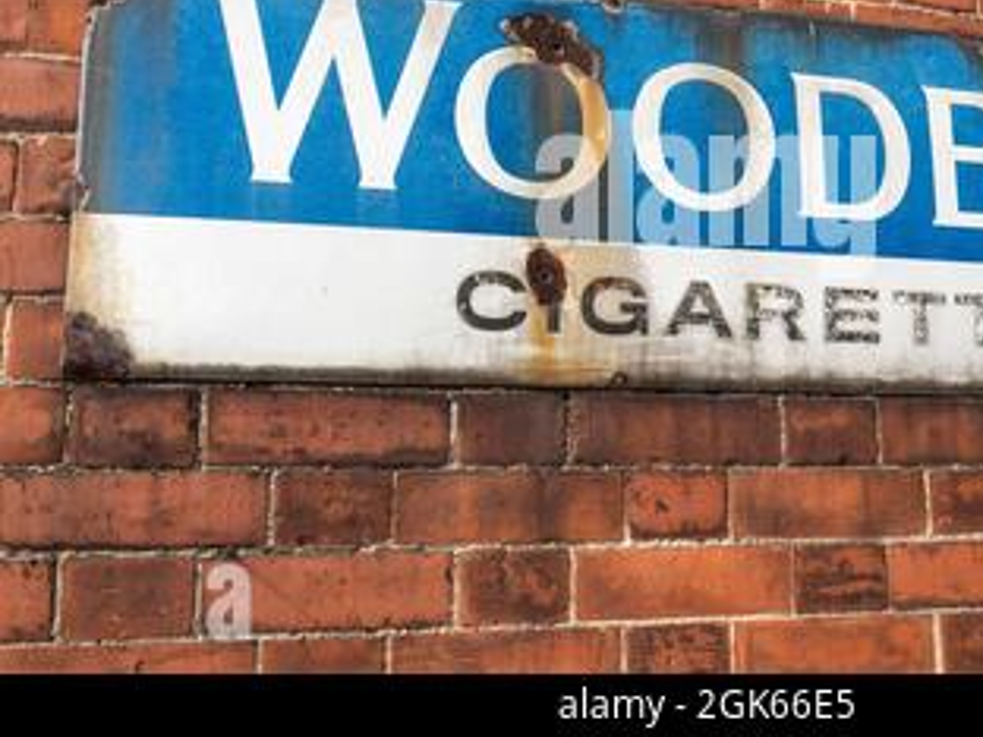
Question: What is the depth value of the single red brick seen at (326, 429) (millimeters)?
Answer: 1882 millimeters

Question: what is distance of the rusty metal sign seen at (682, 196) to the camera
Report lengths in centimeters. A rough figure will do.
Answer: 201 centimeters

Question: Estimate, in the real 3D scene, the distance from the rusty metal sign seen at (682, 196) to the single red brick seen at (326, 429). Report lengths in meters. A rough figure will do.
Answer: 0.41 meters

